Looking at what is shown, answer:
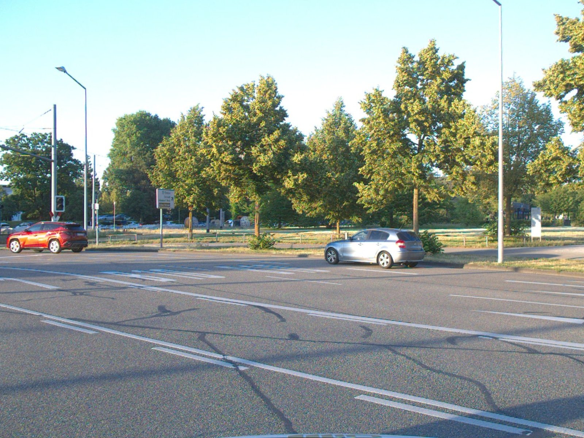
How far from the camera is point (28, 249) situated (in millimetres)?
32272

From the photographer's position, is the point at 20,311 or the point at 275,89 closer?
the point at 20,311

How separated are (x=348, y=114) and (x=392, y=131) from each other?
16.0 metres

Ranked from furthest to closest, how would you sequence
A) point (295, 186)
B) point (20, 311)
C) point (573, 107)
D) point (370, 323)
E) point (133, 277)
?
1. point (295, 186)
2. point (573, 107)
3. point (133, 277)
4. point (20, 311)
5. point (370, 323)

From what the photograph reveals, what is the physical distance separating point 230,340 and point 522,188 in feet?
93.9

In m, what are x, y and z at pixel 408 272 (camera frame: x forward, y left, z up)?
(19.47, -3.86, -1.68)

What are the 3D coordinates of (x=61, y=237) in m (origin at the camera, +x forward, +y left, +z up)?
(31.32, 12.15, -0.90)

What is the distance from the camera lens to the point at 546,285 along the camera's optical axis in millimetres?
15494

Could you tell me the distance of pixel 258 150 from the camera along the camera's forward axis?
31419 mm

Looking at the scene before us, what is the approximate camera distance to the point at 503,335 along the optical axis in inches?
327

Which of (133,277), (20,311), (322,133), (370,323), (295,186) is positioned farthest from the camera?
(322,133)

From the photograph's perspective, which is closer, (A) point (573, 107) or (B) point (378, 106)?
(A) point (573, 107)

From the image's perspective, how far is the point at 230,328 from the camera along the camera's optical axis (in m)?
8.56

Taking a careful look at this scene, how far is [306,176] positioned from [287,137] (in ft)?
8.41

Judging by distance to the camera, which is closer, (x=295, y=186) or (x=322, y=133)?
(x=295, y=186)

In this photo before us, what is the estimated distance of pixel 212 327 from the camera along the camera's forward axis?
8.68 m

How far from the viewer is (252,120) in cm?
3566

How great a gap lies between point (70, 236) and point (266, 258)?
11501 millimetres

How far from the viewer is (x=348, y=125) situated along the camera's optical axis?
39848mm

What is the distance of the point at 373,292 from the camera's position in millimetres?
13475

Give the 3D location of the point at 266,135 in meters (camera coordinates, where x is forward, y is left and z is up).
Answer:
(32.52, 1.40, 4.41)

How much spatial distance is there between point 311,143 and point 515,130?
44.0 ft

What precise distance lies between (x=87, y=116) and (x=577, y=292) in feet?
103
